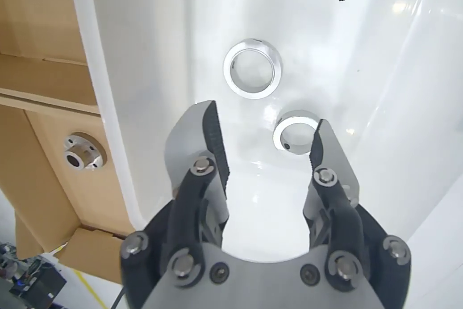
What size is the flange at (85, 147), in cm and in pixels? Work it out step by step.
Physical size ≈ 4.4 cm
Edges: (85, 133), (85, 169)
Apparent size = 169 - 133 = 36 px
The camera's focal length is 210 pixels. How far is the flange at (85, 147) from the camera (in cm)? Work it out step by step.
Distance from the camera = focal length * physical size / apparent size = 210 * 4.4 / 36 = 25.7 cm
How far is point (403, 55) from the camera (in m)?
0.168
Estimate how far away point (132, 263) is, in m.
0.065
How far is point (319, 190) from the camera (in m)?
0.086
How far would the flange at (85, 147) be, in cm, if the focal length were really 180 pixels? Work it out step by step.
Distance from the camera = focal length * physical size / apparent size = 180 * 4.4 / 36 = 22.0 cm
